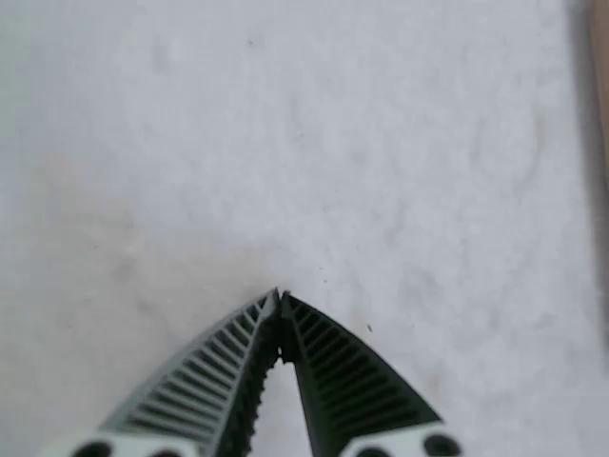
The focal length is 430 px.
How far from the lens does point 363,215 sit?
0.438 feet

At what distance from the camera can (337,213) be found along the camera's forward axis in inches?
5.26

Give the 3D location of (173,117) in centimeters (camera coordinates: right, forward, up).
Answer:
(-4.1, 13.5, 3.5)

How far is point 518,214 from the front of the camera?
13.2 centimetres

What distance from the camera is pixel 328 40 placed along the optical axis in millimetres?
132

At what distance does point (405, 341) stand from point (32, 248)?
0.398 feet

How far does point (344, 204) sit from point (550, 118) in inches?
2.64

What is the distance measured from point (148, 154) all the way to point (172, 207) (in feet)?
0.059

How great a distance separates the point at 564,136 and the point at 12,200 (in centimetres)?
17.3

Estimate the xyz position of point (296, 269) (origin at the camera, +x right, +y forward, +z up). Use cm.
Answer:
(-0.2, 13.5, -1.3)

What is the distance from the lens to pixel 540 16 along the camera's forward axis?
13.0 cm

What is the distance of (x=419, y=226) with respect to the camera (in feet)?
0.436

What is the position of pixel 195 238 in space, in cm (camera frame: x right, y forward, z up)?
(-3.4, 13.5, -0.3)

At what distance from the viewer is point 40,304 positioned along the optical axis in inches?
5.42

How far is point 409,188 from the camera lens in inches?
5.22

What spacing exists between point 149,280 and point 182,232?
1.8 cm

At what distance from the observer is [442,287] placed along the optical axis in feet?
0.437

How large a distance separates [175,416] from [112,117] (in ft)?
0.311
